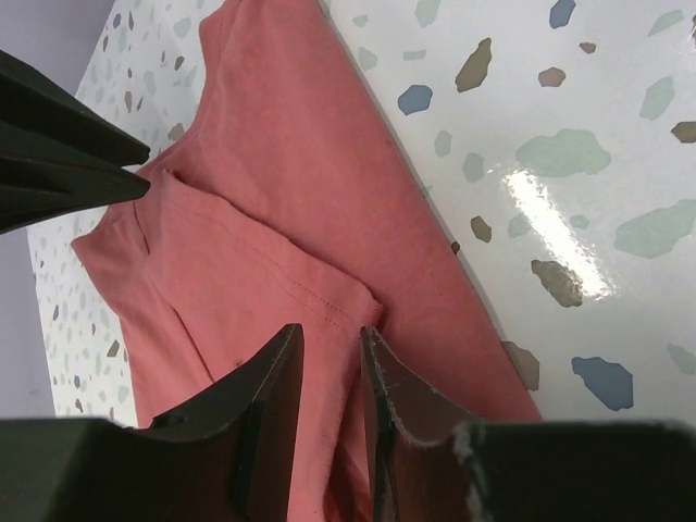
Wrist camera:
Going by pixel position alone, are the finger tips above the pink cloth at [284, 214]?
No.

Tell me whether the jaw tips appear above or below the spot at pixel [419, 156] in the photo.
The jaw tips appear below the spot at pixel [419, 156] in the photo.

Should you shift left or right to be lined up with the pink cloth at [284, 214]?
Left, that's it.

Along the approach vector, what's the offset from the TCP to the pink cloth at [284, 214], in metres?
Still 0.07 metres.

